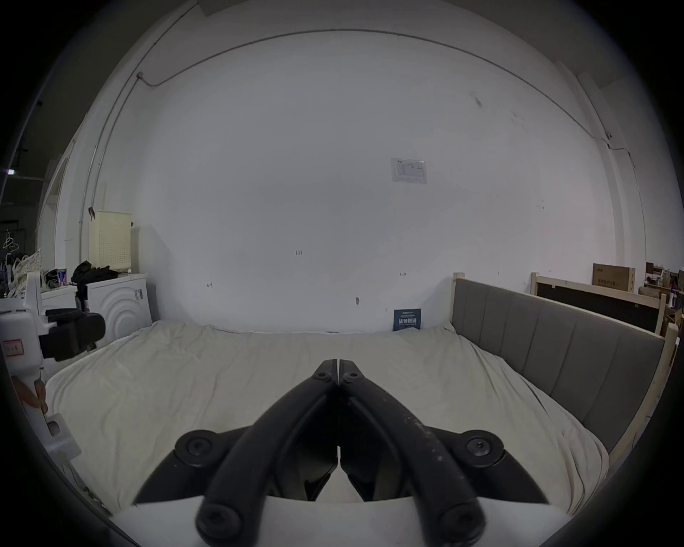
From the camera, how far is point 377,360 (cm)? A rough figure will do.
About 80cm

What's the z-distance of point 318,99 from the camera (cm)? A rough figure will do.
About 105cm

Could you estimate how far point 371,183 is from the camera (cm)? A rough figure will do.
About 113cm

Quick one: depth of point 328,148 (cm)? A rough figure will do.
About 110cm

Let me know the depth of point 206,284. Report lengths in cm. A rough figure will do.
About 119cm

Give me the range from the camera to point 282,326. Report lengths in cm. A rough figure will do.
About 120cm

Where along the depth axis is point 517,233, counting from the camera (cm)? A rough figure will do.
About 114cm

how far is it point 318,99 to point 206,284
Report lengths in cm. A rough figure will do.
About 150cm

